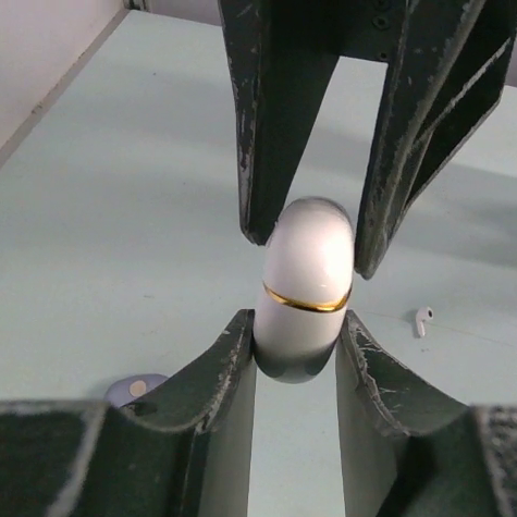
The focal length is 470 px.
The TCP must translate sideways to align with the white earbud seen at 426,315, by 125 mm to the right.
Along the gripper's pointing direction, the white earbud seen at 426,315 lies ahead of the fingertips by 185 mm.
